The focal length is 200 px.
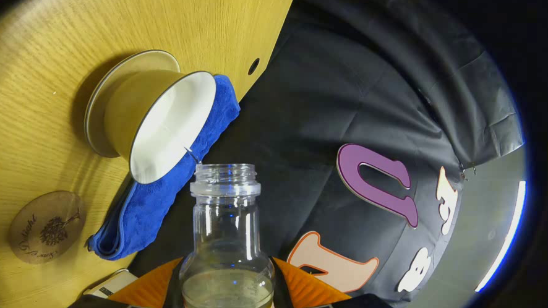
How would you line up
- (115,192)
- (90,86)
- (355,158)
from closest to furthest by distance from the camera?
(90,86) < (115,192) < (355,158)

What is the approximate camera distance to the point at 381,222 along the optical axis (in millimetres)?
568

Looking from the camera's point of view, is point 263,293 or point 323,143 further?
point 323,143

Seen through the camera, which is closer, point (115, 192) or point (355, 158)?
point (115, 192)

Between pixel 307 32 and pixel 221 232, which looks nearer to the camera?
pixel 221 232

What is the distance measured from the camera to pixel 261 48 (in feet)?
1.436

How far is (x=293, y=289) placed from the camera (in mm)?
88

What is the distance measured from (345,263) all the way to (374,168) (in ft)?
1.124

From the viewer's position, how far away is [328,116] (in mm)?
570

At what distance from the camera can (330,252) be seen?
513mm

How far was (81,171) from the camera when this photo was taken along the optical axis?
4.39 inches

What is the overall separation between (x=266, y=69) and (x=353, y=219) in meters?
0.607

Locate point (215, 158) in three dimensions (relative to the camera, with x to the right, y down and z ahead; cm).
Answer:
(-17.3, 1.3, 57.3)

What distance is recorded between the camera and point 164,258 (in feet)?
1.412

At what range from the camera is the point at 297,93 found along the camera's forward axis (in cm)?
57.9

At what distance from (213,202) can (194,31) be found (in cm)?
21.0

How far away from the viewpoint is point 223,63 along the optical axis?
29.5 cm

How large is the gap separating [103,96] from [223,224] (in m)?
0.124

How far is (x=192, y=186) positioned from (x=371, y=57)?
2.466 feet

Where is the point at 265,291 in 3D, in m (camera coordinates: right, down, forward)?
(0.000, 0.093, 0.092)

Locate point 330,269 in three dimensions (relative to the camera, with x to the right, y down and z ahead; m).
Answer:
(0.195, 0.389, 0.491)

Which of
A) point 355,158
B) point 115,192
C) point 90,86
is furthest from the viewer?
point 355,158

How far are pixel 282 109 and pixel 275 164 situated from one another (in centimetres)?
18.6
